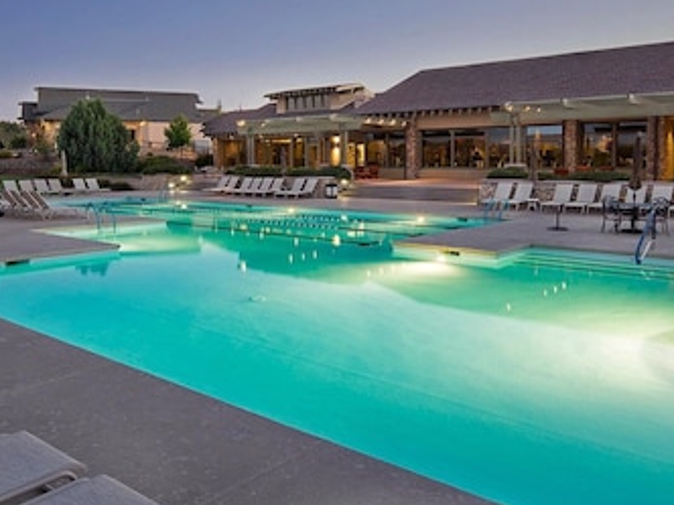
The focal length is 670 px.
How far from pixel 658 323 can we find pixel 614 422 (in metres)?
3.28

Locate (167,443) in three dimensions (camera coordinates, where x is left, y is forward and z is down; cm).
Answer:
(94, 374, 106)

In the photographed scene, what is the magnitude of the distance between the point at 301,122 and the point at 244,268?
18669 mm

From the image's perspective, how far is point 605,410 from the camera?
5459mm

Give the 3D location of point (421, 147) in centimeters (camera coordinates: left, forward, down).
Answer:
(-382, 3066, -482)

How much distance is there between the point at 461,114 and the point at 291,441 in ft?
86.1

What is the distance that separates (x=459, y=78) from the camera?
30.7 m

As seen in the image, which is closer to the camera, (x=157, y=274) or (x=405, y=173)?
(x=157, y=274)

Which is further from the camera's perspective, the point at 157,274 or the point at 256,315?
the point at 157,274

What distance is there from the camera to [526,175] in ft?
70.3

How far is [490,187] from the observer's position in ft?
70.1

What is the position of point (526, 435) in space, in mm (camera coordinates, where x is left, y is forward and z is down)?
(-1403, 5070, 1351)

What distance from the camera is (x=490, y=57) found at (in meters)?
33.8

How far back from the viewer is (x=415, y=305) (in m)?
8.97

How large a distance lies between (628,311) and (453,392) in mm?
3786

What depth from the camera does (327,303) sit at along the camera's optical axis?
30.2ft

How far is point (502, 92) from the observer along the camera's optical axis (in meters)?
27.4

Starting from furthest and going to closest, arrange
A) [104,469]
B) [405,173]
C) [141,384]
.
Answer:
[405,173] → [141,384] → [104,469]

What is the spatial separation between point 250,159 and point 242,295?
2433cm

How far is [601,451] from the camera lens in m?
4.77

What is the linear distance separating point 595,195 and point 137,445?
680 inches

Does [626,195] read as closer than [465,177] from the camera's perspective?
Yes

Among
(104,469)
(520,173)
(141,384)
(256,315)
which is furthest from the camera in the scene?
(520,173)
